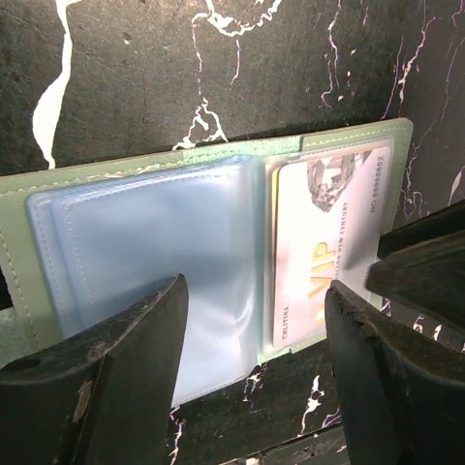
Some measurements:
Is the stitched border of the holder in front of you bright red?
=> No, the stitched border is pale green.
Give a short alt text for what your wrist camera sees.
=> Open card holder on dark marbled surface
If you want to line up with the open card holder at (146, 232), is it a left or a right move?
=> left
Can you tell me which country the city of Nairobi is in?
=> Kenya
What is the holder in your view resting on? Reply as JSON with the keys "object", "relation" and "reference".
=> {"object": "holder", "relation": "on", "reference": "dark surface with white veins"}
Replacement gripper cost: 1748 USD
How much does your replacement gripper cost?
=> 1748 USD
